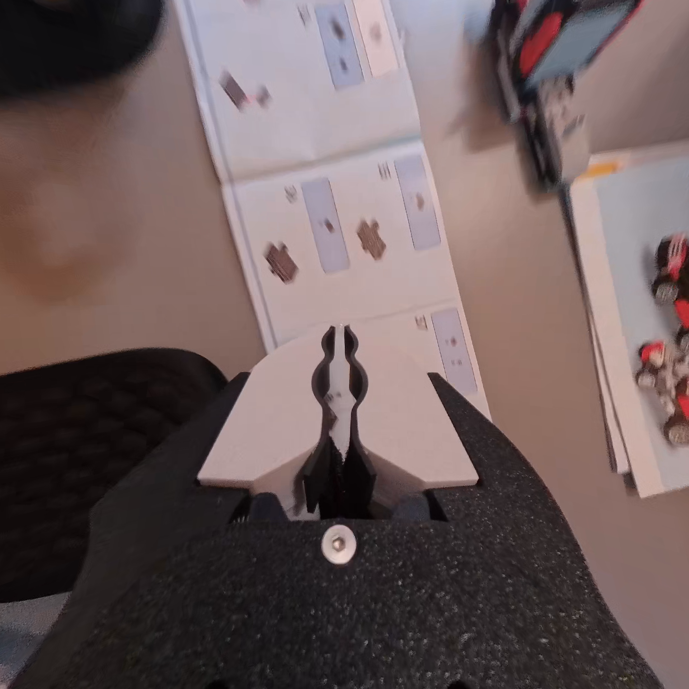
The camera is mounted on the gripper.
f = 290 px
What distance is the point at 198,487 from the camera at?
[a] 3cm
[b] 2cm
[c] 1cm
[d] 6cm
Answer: d
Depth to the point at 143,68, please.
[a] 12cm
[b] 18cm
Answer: b
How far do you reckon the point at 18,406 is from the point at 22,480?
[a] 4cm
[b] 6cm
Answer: a
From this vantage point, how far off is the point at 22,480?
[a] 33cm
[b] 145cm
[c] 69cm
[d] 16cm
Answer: d
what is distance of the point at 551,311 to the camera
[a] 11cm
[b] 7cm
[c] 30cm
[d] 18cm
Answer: d
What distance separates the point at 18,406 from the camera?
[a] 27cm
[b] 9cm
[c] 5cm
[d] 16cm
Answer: d
